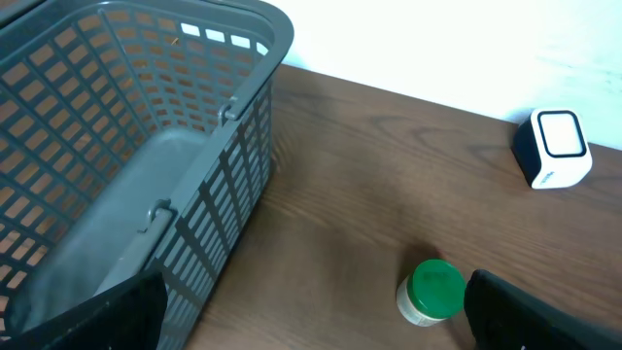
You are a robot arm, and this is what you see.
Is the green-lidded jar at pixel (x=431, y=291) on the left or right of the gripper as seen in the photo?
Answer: Right.
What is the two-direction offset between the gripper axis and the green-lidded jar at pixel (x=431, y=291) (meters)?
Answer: 0.140 meters right / 0.216 meters down.
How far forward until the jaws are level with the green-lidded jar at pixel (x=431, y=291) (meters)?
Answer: Approx. 0.204 meters.
